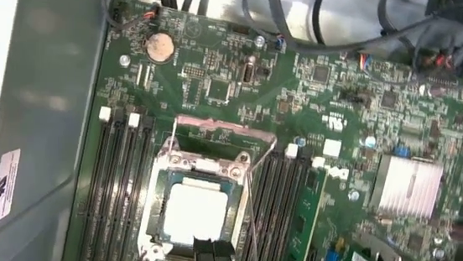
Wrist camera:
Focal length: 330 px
Which side of the image has the finned silver heatsink in it, left or right?
Right.

Starting at the middle of the photo, does the path to the finned silver heatsink head away from or towards the right border?
Towards.

Were the photo reflected across its vertical midline, where would the green motherboard at 356,185 end up, left or right?
Left.

